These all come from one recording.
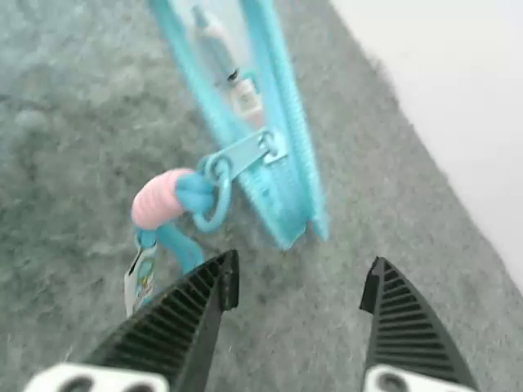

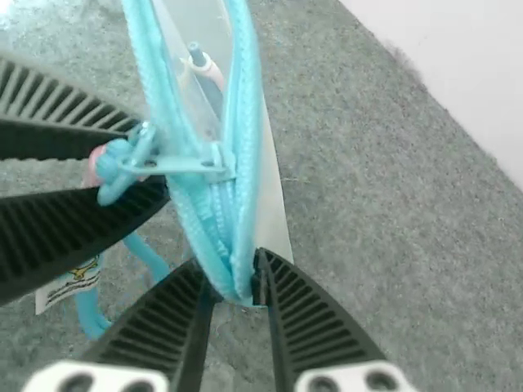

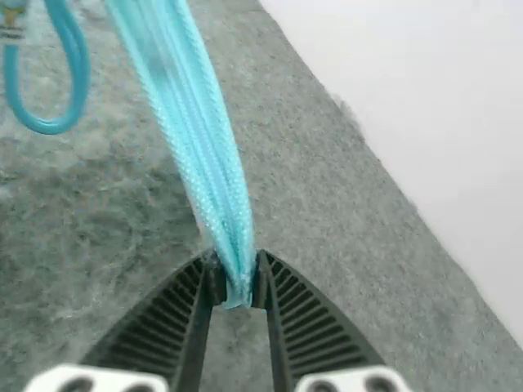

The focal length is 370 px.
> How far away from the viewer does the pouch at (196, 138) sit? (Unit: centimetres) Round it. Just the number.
11
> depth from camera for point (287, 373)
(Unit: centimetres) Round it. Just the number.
8
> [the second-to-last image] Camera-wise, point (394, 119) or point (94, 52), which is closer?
point (94, 52)
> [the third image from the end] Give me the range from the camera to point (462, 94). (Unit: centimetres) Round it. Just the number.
44
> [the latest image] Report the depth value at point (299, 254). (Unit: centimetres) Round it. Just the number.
34
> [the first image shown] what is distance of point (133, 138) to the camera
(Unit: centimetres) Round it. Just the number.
26
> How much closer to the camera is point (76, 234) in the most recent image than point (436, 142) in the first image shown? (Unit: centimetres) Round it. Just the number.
21
